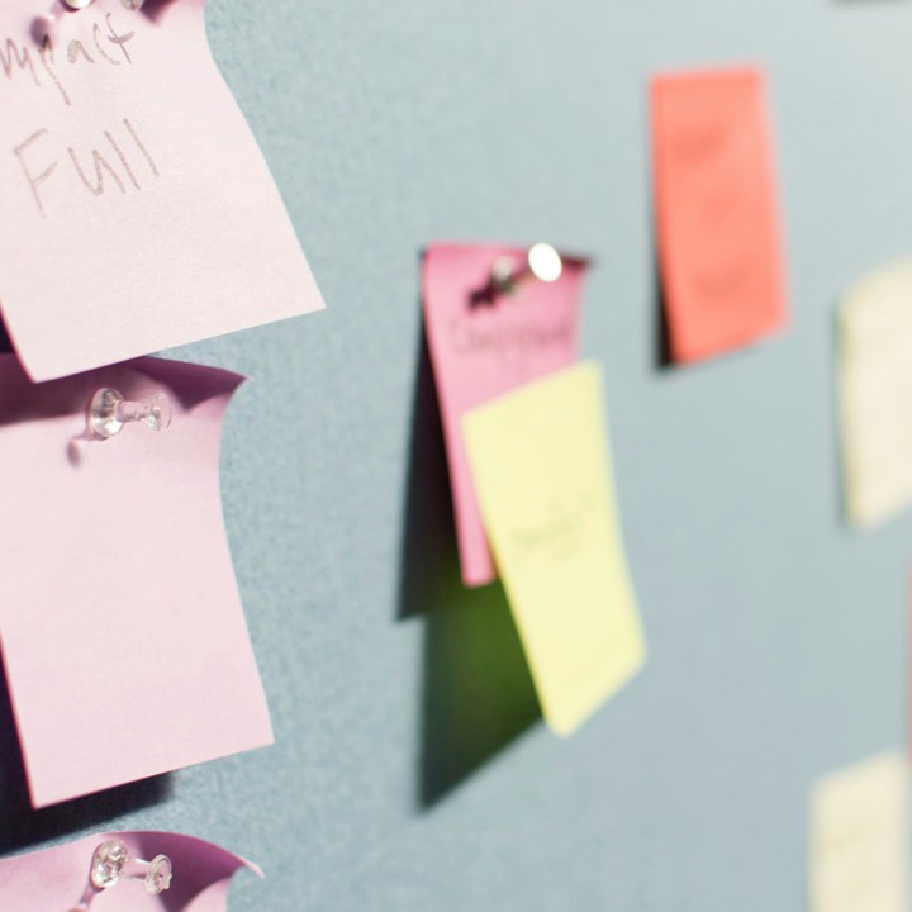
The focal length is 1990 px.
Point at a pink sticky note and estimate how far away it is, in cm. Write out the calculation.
Position in the image: (110, 573)
Edges: (67, 379), (152, 774)
Size in pixels = √((152 - 67)² + (774 - 379)²) = 404 px
True size ≈ 7.5 cm
Distance = focal length · true size / size in pixels = 1990 · 7.5 / 404 = 36.9 cm
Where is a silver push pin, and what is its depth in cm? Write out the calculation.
Position in the image: (122, 870)
Edges: (89, 877), (171, 865)
Size in pixels = √((171 - 89)² + (877 - 865)²) = 83 px
True size ≈ 1.6 cm
Distance = focal length · true size / size in pixels = 1990 · 1.6 / 83 = 38.4 cm
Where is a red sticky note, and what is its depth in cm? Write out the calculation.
Position in the image: (716, 212)
Edges: (709, 72), (722, 351)
Size in pixels = √((722 - 709)² + (351 - 72)²) = 279 px
True size ≈ 7.1 cm
Distance = focal length · true size / size in pixels = 1990 · 7.1 / 279 = 50.6 cm
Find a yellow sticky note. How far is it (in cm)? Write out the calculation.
Position in the image: (557, 538)
Edges: (531, 383), (587, 717)
Size in pixels = √((587 - 531)² + (717 - 383)²) = 339 px
True size ≈ 7.9 cm
Distance = focal length · true size / size in pixels = 1990 · 7.9 / 339 = 46.4 cm
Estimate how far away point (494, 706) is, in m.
0.458
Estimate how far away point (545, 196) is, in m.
0.456
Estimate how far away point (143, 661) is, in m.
0.374
